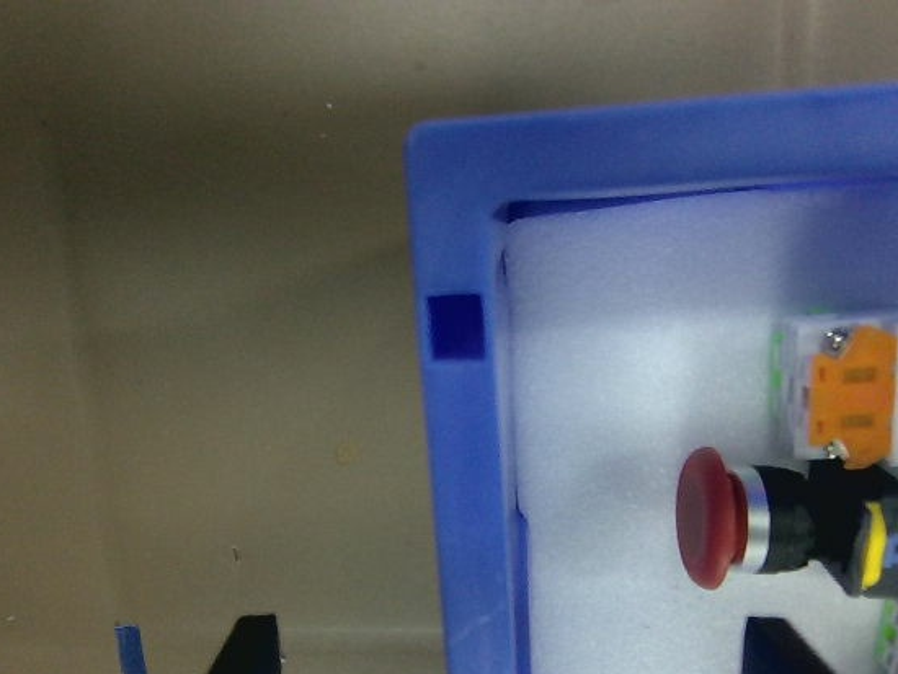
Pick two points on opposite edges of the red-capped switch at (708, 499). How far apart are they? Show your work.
True span ~ 3.8 cm
Endpoints: (708, 447), (708, 588)
Apparent span = 588 - 447 = 141 px
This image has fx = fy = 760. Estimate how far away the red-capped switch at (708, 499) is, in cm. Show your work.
Depth = focal length * true span / apparent span = 760 * 3.8 / 141 = 20.5 cm
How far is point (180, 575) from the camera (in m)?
0.286
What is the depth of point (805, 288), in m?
0.216
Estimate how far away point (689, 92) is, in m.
0.230
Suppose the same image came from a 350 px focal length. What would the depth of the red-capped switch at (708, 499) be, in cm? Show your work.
Depth = focal length * true span / apparent span = 350 * 3.8 / 141 = 9.4 cm
